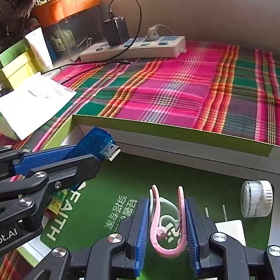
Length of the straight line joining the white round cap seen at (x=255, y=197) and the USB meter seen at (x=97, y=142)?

0.124 metres

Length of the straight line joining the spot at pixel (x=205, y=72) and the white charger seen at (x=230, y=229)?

0.248 metres

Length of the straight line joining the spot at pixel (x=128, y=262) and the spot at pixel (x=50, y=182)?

0.065 metres

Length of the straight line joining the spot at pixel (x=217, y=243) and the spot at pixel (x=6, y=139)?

0.370 metres

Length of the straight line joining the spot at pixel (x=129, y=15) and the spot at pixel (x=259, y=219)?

0.609 metres

